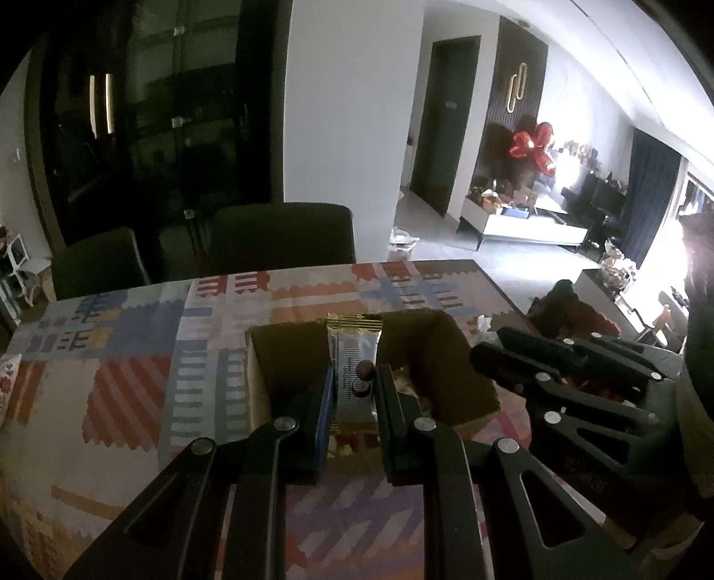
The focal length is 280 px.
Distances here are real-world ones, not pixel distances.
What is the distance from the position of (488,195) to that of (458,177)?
481 millimetres

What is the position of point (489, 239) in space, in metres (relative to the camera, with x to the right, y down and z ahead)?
(1.263, -0.597, 2.280)

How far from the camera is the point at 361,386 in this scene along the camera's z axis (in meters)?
0.12

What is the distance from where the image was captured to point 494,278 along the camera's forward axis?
197.0 centimetres

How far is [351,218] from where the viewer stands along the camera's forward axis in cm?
65.7

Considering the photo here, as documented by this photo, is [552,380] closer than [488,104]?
Yes

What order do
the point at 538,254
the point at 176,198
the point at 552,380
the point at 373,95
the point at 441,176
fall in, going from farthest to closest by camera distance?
the point at 441,176 → the point at 538,254 → the point at 176,198 → the point at 373,95 → the point at 552,380

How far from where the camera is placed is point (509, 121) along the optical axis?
1802mm

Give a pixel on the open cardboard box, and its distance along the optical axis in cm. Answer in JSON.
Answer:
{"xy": [440, 357], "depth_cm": 34.1}

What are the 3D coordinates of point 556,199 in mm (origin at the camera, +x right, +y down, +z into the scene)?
(2450, -1256, 2469)

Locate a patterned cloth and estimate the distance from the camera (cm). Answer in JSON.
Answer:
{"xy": [125, 379], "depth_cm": 34.4}

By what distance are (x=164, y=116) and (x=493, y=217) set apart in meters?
2.42

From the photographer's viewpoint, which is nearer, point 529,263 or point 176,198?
point 176,198

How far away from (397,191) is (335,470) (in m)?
1.39

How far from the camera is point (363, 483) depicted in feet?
0.96

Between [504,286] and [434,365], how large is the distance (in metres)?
1.90

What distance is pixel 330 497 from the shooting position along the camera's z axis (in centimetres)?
27.7

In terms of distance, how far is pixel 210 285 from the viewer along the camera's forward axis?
548 mm

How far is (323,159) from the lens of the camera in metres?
1.15
